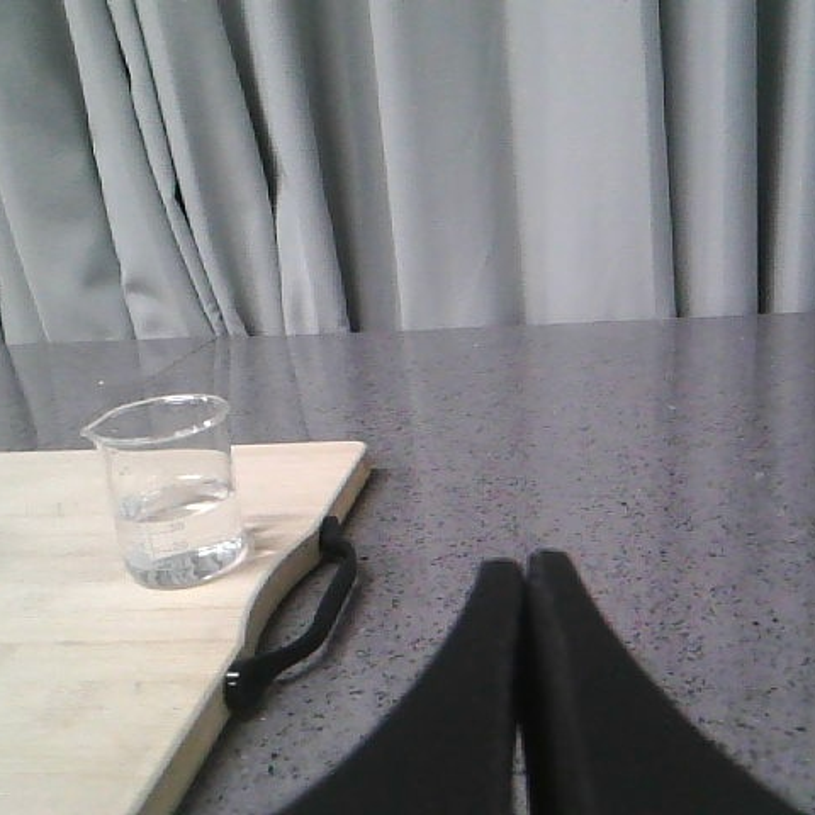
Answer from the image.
Find the gripper displacement, left-right and up-down in the camera view, that aligns it with the board at x=101, y=681. Answer in mm. Return JSON. Positive means right and down. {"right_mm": -131, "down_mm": 103}
If the hand keeps moving straight where it points, how far until the fingertips are level with the board at x=101, y=681? Answer in mm. Return JSON. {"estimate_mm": 112}
